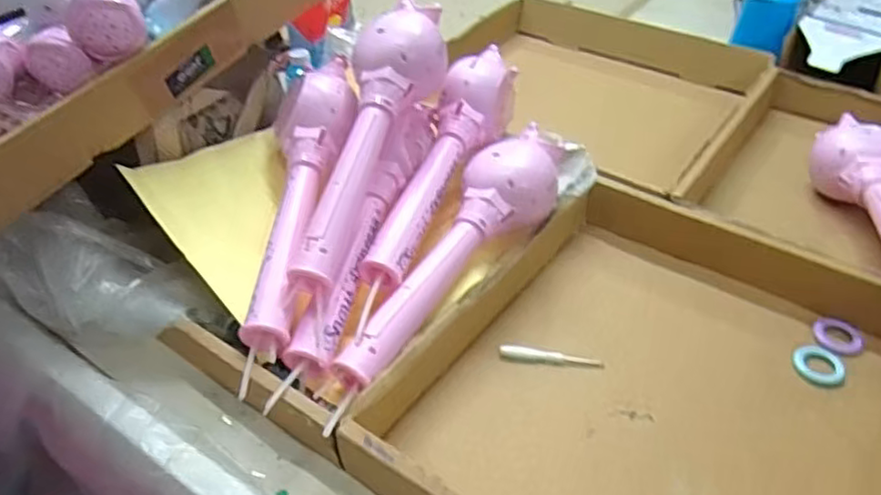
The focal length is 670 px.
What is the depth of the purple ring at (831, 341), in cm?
56.5
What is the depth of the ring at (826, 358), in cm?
54.2
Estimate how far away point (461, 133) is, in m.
0.583
